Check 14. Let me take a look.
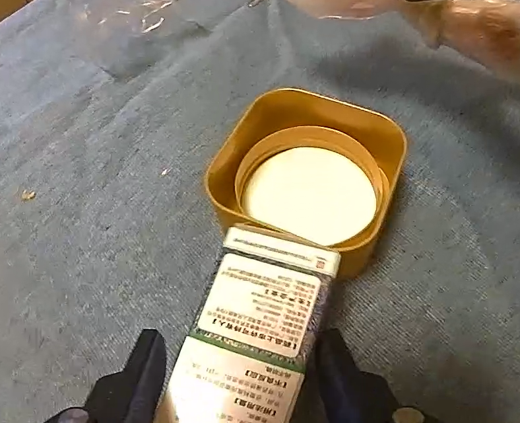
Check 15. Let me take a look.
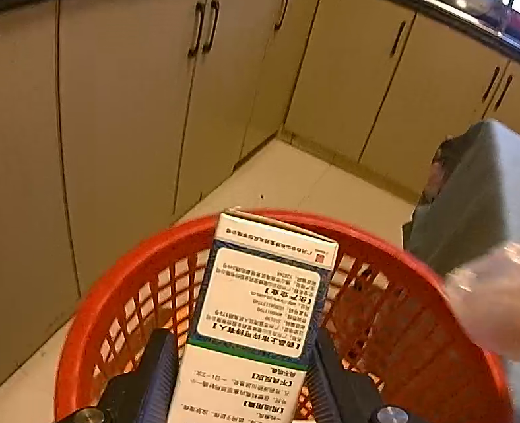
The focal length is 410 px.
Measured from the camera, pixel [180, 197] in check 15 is 1.15 metres away.
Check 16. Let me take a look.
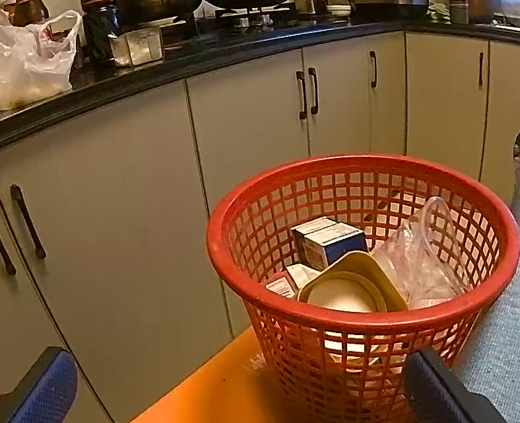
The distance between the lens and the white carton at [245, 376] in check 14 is 0.10 metres.
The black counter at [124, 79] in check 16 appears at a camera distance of 0.62 metres.
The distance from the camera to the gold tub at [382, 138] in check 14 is 0.15 metres.
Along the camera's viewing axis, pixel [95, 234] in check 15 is 0.83 metres out.
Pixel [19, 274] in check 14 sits 0.16 metres from the camera.
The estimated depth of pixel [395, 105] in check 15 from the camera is 1.44 metres.
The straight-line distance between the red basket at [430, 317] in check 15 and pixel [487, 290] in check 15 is 0.10 metres.
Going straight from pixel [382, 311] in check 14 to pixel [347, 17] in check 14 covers 0.12 metres.
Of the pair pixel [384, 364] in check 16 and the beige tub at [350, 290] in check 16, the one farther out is the beige tub at [350, 290] in check 16.
